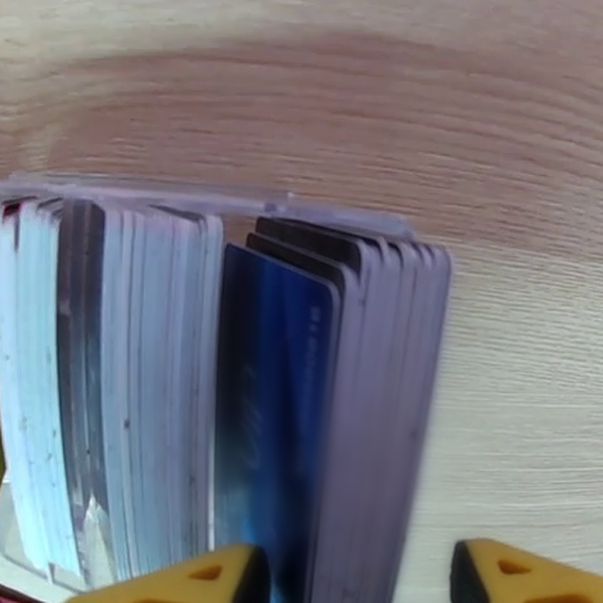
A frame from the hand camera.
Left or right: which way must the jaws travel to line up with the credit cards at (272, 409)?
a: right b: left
b
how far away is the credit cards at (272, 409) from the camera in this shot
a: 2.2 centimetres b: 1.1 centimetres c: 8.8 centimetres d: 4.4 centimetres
c
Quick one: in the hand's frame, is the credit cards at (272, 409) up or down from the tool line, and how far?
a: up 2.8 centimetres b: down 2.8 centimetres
a
